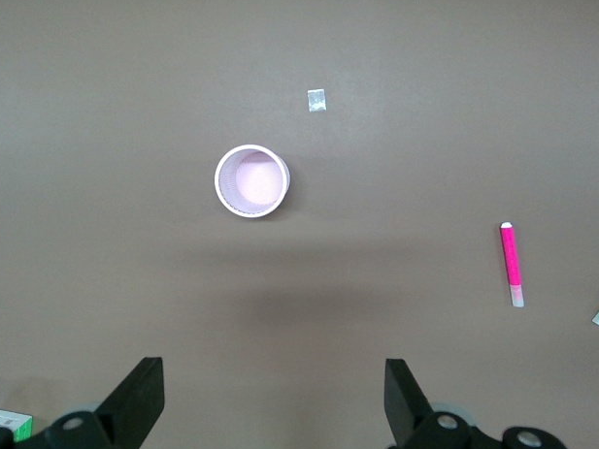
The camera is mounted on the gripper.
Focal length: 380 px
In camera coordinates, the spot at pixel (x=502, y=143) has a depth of fifty-four centimetres.
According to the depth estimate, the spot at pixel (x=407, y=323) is fifty-nine centimetres from the camera.
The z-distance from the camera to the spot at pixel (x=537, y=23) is fifty-one centimetres.
